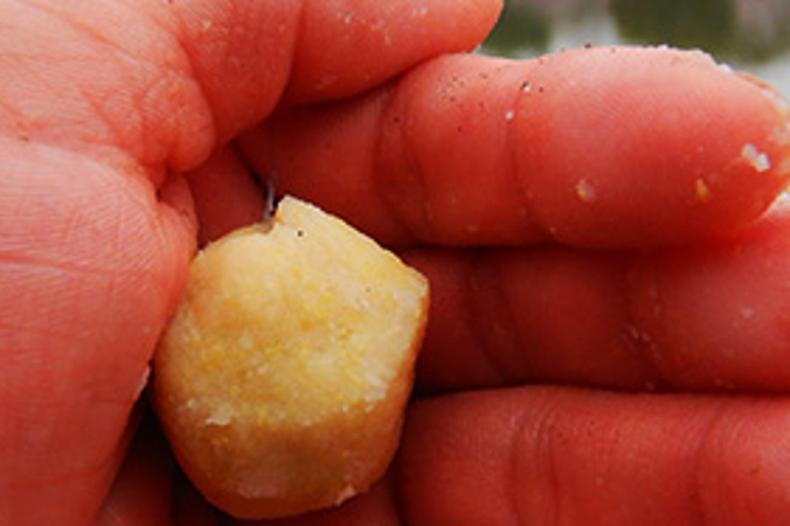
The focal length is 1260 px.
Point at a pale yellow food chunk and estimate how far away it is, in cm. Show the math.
Pixel: (290, 364)
Edges: (240, 516), (338, 220)
Span in pixels = sqrt((338 - 240)**2 + (516 - 220)**2) = 312 px
Physical span ~ 3.1 cm
Distance from the camera = focal length * physical span / span in pixels = 1260 * 3.1 / 312 = 12.5 cm
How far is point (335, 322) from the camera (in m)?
0.13
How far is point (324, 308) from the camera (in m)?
0.13
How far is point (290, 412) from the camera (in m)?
0.12
